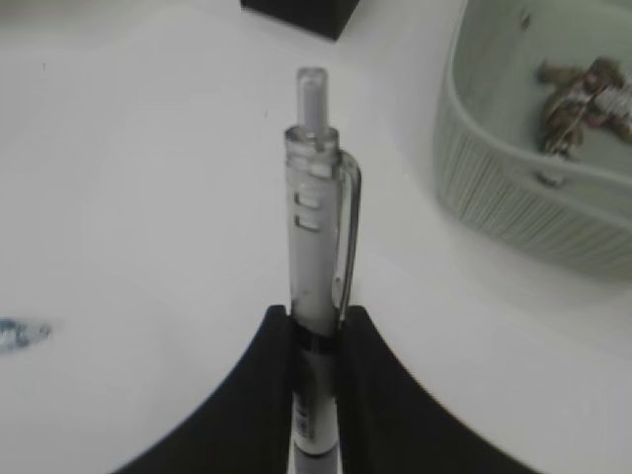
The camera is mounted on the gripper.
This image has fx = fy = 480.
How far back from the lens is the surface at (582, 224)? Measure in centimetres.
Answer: 19.4 cm.
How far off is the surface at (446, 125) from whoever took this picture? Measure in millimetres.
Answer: 197 mm.
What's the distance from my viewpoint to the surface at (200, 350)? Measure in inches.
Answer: 9.6 in.
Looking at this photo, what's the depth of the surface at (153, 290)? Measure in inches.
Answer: 10.1 in.
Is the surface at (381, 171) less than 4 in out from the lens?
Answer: No.
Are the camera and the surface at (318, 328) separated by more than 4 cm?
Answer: Yes.
